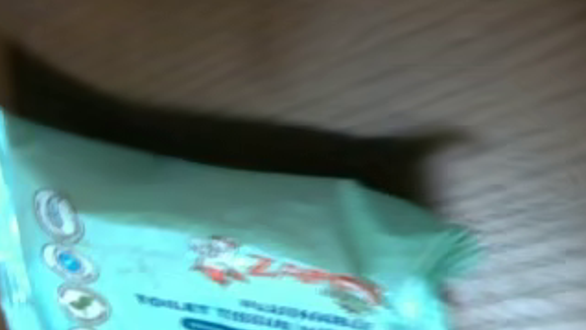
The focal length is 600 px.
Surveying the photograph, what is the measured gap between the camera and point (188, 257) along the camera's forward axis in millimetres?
147

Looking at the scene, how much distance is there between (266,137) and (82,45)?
0.051 m

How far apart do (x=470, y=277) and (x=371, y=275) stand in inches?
1.50

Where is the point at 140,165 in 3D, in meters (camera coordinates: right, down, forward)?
(-0.037, 0.000, 0.158)

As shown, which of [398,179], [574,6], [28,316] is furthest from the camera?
[28,316]

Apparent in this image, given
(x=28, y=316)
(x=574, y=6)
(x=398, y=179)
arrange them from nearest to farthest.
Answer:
(x=574, y=6), (x=398, y=179), (x=28, y=316)

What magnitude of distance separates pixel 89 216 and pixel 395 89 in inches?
3.08

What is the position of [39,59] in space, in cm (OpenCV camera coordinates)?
(-6.3, -2.6, 16.6)

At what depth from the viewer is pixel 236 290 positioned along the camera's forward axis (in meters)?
0.149

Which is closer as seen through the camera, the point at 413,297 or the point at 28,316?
the point at 413,297

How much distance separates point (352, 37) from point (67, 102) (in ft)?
0.255

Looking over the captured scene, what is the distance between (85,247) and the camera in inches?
6.03

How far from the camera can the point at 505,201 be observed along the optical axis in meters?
0.149

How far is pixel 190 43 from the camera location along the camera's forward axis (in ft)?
0.505

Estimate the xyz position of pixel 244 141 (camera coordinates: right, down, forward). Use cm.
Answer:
(-1.2, -0.6, 16.0)

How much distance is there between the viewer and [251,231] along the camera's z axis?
14.1cm

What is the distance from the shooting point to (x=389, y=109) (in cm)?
14.8

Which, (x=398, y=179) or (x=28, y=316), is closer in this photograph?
(x=398, y=179)

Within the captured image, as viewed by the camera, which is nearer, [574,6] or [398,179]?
[574,6]

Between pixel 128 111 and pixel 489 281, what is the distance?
0.349ft

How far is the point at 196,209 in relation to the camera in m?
0.145

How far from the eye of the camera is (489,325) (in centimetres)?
16.3

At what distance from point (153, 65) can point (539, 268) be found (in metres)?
0.113
